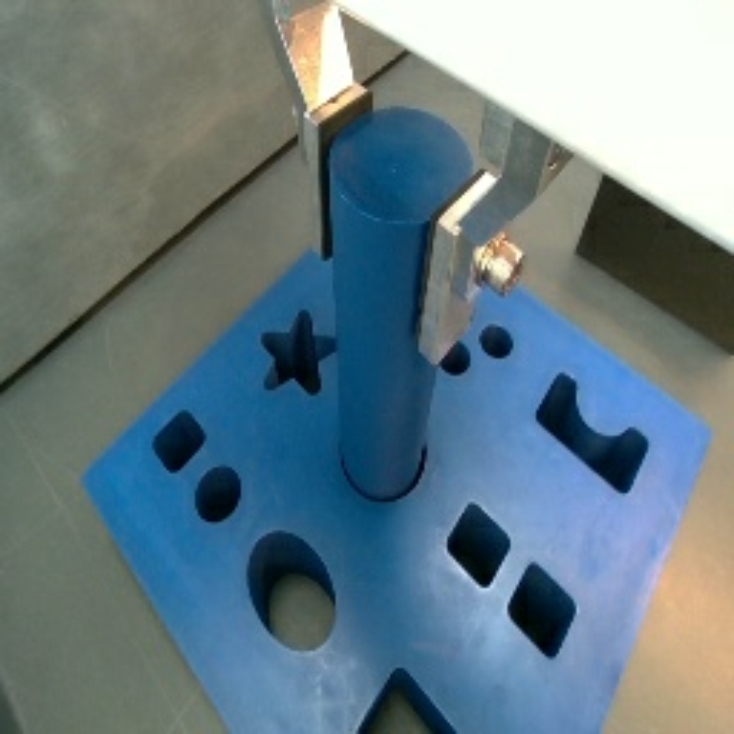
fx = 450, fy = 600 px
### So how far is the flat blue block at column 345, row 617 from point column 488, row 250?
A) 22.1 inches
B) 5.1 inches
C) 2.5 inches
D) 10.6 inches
B

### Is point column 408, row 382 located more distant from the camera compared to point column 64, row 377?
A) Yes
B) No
B

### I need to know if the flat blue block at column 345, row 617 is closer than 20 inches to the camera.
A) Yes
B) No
A

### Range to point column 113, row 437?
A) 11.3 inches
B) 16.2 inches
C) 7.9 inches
A

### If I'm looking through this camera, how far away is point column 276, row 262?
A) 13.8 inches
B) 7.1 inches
A

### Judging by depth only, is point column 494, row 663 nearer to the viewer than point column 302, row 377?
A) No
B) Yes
B

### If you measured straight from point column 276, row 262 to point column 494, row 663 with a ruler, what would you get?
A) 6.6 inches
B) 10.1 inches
B

